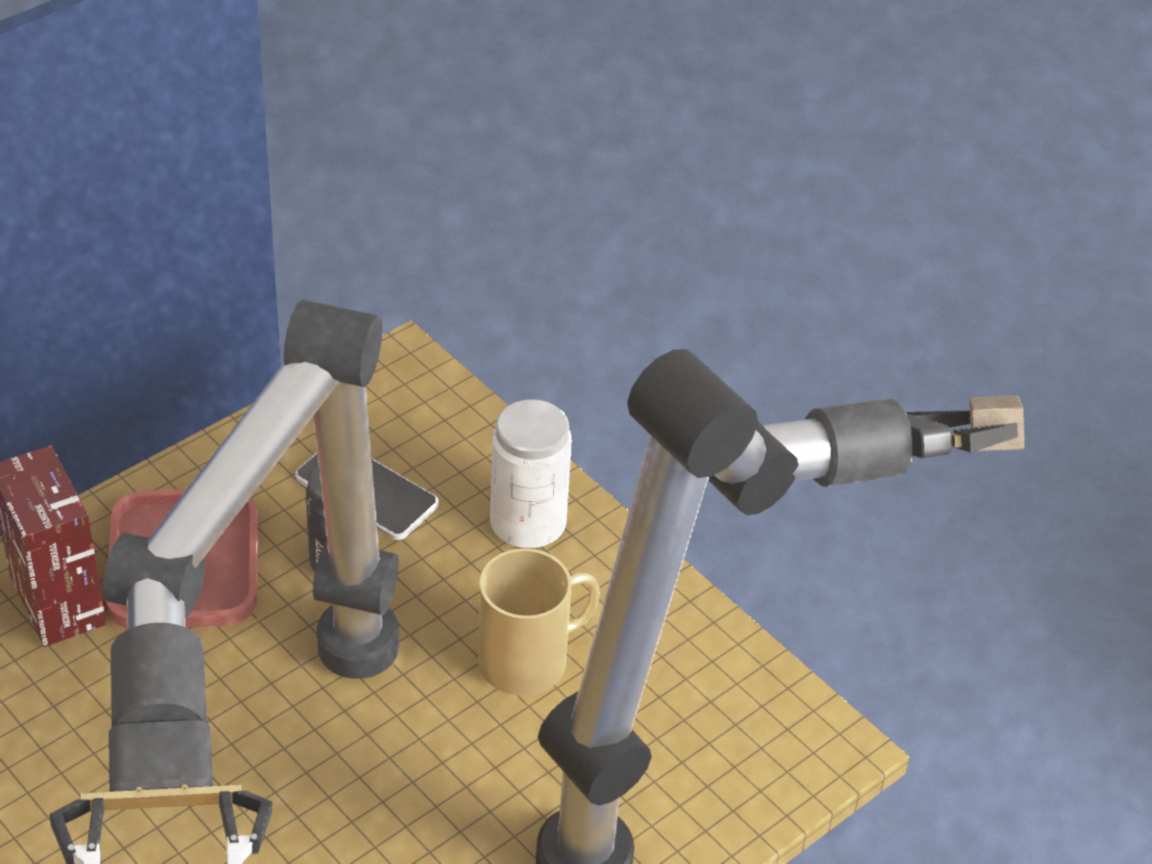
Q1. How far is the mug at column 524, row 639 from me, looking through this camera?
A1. about 6.7 ft

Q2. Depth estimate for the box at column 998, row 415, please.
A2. about 6.3 ft

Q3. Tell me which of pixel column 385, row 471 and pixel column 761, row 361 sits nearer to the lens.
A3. pixel column 385, row 471

